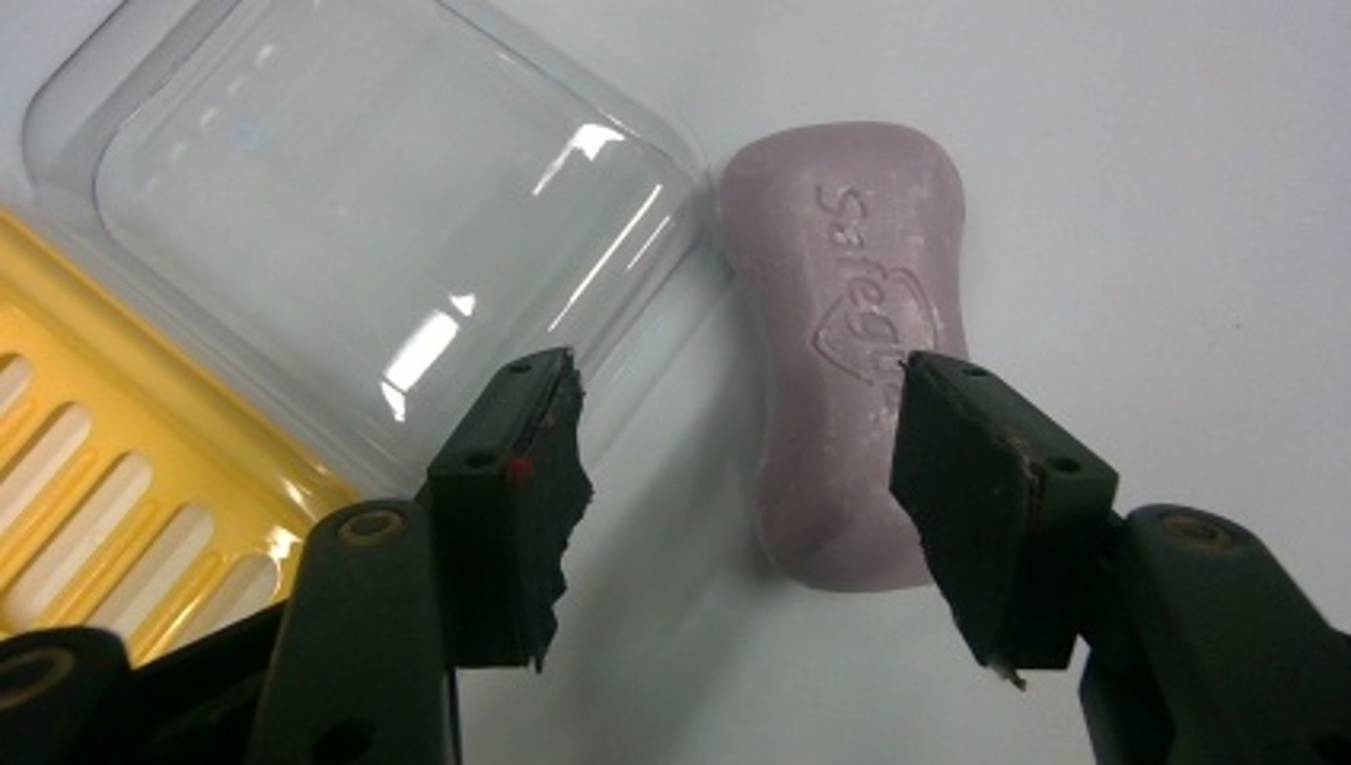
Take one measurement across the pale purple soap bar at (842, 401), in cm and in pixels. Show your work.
Physical span ~ 8.9 cm
Edge pixels: (842, 125), (842, 588)
Span in the image = 588 - 125 = 463 px
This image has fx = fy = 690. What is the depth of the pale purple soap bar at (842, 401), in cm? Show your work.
Distance from the camera = focal length * physical span / span in the image = 690 * 8.9 / 463 = 13.3 cm
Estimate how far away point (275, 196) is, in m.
0.16
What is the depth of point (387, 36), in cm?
16.8
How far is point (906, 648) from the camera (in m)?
0.14
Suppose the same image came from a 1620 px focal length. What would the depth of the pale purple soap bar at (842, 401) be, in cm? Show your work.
Distance from the camera = focal length * physical span / span in the image = 1620 * 8.9 / 463 = 31.1 cm
